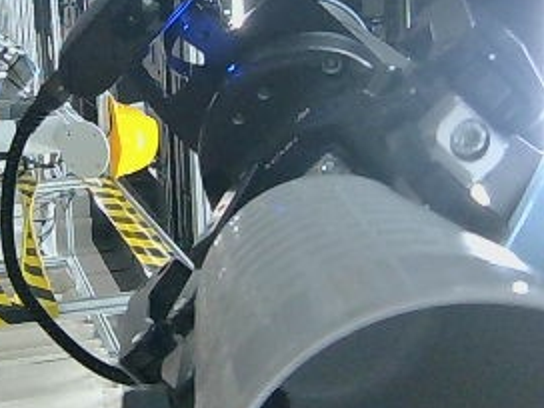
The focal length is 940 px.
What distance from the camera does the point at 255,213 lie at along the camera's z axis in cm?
20.4

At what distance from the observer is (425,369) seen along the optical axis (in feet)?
0.766

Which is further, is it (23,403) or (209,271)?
(23,403)

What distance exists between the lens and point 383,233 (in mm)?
167

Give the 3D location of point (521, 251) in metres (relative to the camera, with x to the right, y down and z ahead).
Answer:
(0.083, 0.015, 0.335)

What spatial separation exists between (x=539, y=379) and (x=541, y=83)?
0.080 meters

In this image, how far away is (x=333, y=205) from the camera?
18.6cm

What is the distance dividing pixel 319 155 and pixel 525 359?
9.7 centimetres

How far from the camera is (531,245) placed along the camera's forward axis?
1.099ft

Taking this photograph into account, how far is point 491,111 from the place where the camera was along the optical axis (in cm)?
25.4

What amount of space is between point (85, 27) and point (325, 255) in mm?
187

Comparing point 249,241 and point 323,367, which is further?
point 323,367

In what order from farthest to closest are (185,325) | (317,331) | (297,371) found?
(185,325), (297,371), (317,331)

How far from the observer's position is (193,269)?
0.286m

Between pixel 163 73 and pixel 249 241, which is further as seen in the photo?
pixel 163 73

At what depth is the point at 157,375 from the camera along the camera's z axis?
0.308m

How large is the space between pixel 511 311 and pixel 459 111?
2.69 inches

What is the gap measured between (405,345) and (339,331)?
0.101 m

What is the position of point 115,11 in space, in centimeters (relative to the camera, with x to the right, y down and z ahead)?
(-5.4, -6.6, 31.6)

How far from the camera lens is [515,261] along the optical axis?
0.543ft

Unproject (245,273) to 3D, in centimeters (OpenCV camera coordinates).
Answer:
(-0.5, 1.3, 17.7)

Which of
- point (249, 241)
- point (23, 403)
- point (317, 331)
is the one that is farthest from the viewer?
point (23, 403)

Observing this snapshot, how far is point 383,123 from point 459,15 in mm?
37
